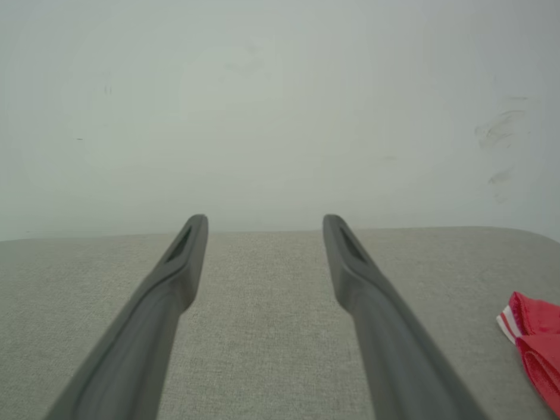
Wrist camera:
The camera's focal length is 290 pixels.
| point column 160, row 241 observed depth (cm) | 47.1 |
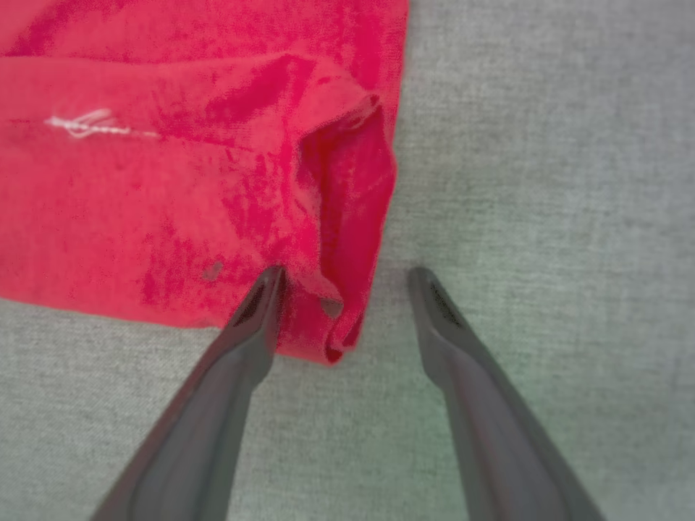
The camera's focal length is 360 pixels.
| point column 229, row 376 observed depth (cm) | 7.1 |
